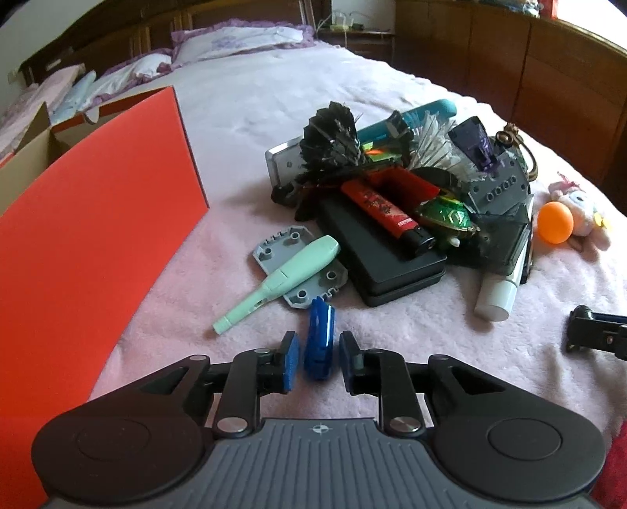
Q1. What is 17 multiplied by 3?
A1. 51

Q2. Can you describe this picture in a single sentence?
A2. A gripper reaches over a bed with a pale pink cover, where a pile of assorted small items sits beside a red-orange box.

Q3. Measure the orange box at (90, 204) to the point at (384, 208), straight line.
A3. Straight line: 19.3cm.

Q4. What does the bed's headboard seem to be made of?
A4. Wood

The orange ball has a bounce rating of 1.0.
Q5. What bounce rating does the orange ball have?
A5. 1.0

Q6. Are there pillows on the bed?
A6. Yes, there are.

